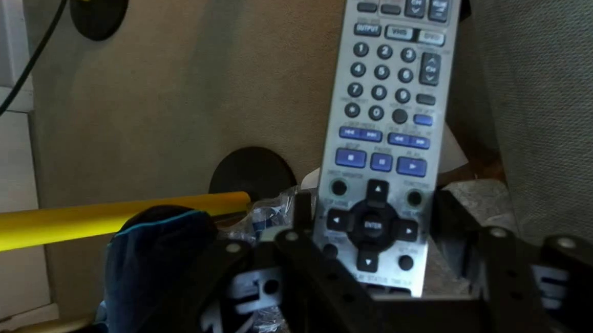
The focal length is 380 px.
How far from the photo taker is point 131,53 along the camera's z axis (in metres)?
1.605

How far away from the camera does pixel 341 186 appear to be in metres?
0.170

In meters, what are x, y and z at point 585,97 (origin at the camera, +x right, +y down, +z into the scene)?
(0.224, -0.053, 0.286)

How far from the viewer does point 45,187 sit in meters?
1.920

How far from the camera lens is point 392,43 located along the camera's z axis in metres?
0.171

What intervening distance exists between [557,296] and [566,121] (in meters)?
0.238

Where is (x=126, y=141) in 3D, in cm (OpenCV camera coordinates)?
(-72.9, -10.6, 163.4)

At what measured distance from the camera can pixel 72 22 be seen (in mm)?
1776

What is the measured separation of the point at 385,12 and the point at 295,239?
11.4 centimetres

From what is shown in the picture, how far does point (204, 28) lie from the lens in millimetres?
1422

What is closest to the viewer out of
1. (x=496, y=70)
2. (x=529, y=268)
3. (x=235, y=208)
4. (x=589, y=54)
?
(x=529, y=268)

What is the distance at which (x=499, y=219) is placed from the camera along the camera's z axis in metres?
0.424

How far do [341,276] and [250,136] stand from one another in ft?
4.192

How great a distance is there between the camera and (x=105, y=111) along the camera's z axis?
169.0 cm

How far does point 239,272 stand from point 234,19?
138.7 centimetres

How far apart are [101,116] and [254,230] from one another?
144.1 cm

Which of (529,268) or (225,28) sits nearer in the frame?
(529,268)

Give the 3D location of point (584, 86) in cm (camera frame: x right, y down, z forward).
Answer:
(22.4, -6.2, 28.8)

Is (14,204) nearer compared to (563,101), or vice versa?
(563,101)

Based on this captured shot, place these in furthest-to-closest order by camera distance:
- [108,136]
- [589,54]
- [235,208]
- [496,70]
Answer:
[108,136] > [235,208] > [496,70] > [589,54]

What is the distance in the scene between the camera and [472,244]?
0.129 metres

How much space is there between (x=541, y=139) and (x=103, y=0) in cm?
183.9

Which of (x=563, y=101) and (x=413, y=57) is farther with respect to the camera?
(x=563, y=101)
